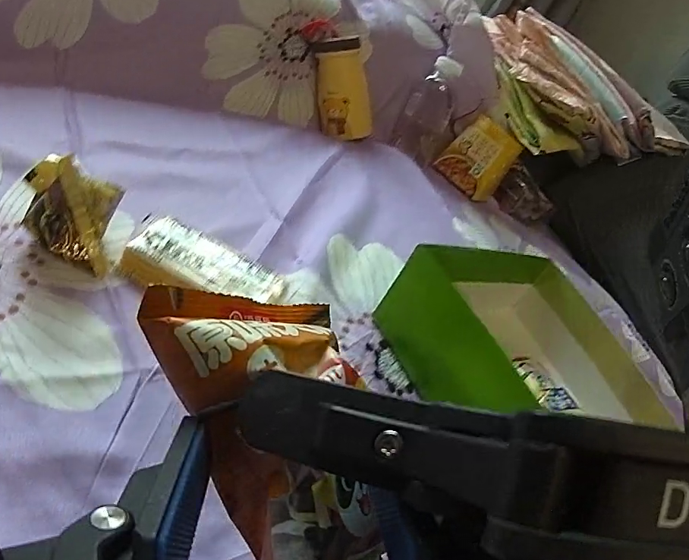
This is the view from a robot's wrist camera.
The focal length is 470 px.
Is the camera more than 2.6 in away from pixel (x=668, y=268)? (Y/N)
Y

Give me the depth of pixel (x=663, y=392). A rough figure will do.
It's about 0.57 m away.

